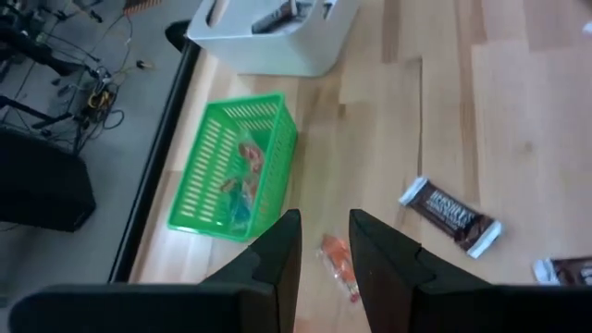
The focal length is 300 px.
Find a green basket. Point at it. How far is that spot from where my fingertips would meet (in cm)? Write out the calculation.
Where the fingertips would meet: pixel (326, 221), depth: about 11.0 cm
Green basket: pixel (255, 114), depth: about 34.1 cm
Forward = object depth - fingertip depth = 34.1 - 11.0 = 23.1 cm
Right of the fingertips: about -5.9 cm
Down from the fingertips: about -8.2 cm
Distance = sqrt(forward^2 + right^2 + down^2) = sqrt(23.1^2 + (-5.9)^2 + (-8.2)^2) = 25.2 cm
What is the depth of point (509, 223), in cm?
22.0
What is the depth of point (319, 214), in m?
0.30
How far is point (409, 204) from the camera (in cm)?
25.6
